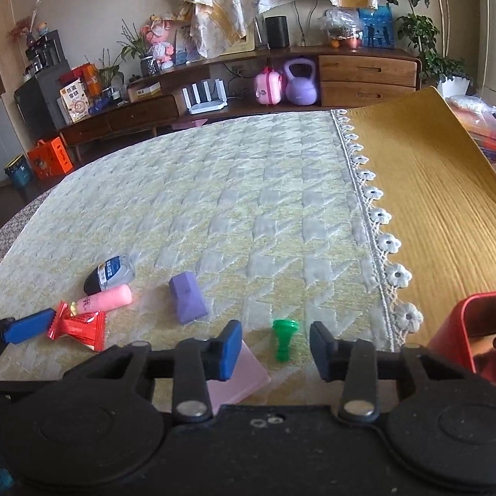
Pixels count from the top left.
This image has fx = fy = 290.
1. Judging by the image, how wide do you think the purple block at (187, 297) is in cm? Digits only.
2.0
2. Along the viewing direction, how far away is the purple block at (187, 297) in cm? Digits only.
19.1
